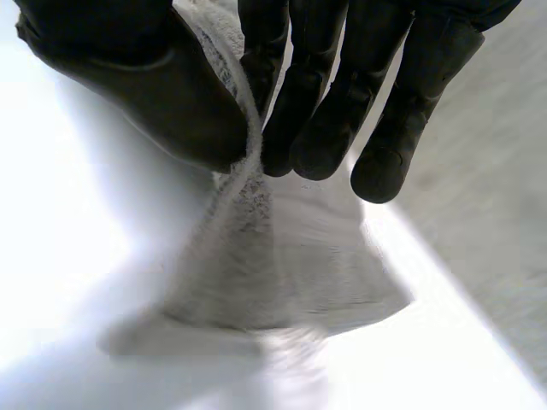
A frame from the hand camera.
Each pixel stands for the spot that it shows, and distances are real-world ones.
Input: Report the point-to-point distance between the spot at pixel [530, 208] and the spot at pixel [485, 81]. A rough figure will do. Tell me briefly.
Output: Approximately 0.20 meters.
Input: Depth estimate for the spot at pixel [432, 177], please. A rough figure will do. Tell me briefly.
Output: Around 0.56 meters.
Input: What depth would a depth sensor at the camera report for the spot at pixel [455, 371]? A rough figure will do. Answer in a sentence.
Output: That's 0.43 meters.
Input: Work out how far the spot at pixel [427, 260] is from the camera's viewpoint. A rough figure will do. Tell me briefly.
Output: Roughly 0.56 meters.
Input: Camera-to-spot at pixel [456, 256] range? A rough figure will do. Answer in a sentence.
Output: It's roughly 0.55 meters from the lens.
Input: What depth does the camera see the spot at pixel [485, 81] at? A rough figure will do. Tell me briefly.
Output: Estimated at 0.50 meters.
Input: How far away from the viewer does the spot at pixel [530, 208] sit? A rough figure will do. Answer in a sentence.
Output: I'd estimate 0.48 meters.
